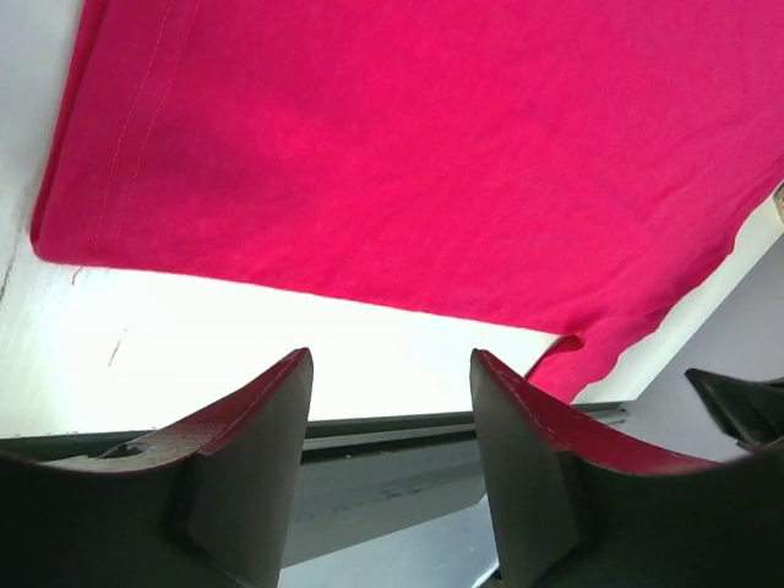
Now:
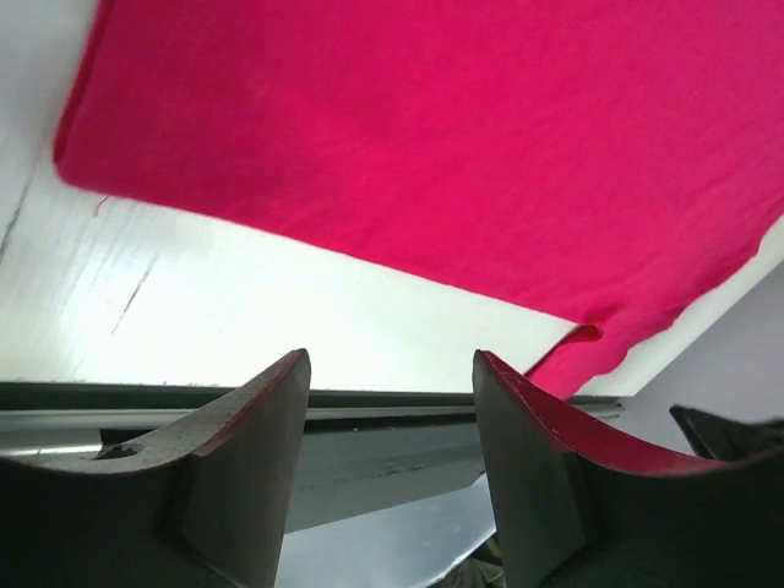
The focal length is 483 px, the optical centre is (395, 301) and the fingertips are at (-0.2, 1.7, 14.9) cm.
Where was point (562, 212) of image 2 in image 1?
[520, 234]
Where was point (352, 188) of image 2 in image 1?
[308, 234]
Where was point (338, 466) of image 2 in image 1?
[336, 493]
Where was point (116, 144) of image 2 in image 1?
[85, 222]
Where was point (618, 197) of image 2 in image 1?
[575, 214]
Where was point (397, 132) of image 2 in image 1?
[348, 178]
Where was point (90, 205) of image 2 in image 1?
[67, 275]
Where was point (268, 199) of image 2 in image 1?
[230, 252]
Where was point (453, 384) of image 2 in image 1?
[444, 402]
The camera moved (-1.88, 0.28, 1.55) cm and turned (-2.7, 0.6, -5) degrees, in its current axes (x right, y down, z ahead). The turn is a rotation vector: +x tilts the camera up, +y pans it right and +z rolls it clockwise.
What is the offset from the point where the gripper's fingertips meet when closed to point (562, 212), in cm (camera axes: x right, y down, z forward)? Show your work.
Match in image 1: (520, 234)
Lens distortion: small
Without the rotation = (520, 234) rotated by (2.7, -0.6, 5) degrees = (522, 222)
Parallax in x = 522 - 562 = -40 px
Pixels from centre = 522 - 395 = 127 px
Depth = (focal length * move right - pixels from centre * move ahead) / parallax = (483 * (-1.88) - 127 * 1.55) / (-40) = (-908.04 - 196.85) / (-40) = -1104.89 / (-40) = 27.6 cm
Right of the camera = (x - centre x) * depth / focal length = (562 - 395) * 27.6 / 483 = 9.5 cm
Down from the camera = (y - centre y) * depth / focal length = (212 - 301) * 27.6 / 483 = -5.1 cm
Offset = (right, down, depth) - fingertips = (9.5, -5.1, 27.6) - (-0.2, 1.7, 14.9) = (9.7, -6.8, 12.7) cm
Between the fingers? no
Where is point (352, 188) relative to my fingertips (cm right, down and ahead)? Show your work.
Match in image 1: (308, 234)
Lens distortion: small
Without the rotation = (308, 234) rotated by (2.7, -0.6, 5) degrees = (309, 203)
Parallax in x = 309 - 352 = -43 px
Pixels from centre = 309 - 395 = -86 px
Depth = (focal length * move right - pixels from centre * move ahead) / parallax = (483 * (-1.88) - (-86) * 1.55) / (-43) = (-908.04 - (-133.3)) / (-43) = -774.74 / (-43) = 18.0 cm
Right of the camera = (x - centre x) * depth / focal length = (352 - 395) * 18.0 / 483 = -1.6 cm
Down from the camera = (y - centre y) * depth / focal length = (188 - 301) * 18.0 / 483 = -4.2 cm
Offset = (right, down, depth) - fingertips = (-1.6, -4.2, 18.0) - (-0.2, 1.7, 14.9) = (-1.4, -5.9, 3.1) cm
Between the fingers? no
